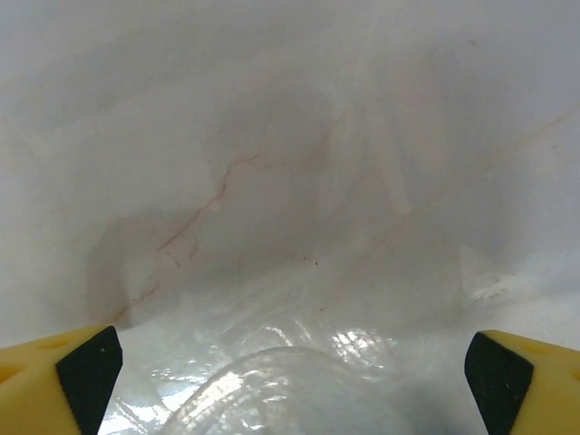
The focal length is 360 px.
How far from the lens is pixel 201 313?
10.0 cm

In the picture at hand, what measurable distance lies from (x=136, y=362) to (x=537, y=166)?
0.410 feet

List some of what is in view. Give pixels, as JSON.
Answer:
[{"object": "clear ribbed bottle", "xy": [299, 385]}]

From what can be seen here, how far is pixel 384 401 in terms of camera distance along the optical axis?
110 mm

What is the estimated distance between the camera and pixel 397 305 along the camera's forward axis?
4.04 inches

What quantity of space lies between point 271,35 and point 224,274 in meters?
0.062

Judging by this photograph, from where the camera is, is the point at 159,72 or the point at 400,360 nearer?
the point at 159,72

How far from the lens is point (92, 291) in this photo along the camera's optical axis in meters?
0.097

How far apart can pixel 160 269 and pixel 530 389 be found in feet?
0.294

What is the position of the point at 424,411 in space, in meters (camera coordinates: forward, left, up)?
(0.112, -0.043, -0.061)

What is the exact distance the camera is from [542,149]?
94 millimetres

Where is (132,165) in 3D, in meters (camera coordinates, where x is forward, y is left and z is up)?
(0.090, 0.039, 0.013)

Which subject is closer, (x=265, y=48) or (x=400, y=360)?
(x=265, y=48)

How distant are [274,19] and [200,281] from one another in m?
0.069

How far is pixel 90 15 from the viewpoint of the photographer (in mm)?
82

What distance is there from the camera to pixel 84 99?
0.086 meters

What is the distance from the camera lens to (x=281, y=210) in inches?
3.73
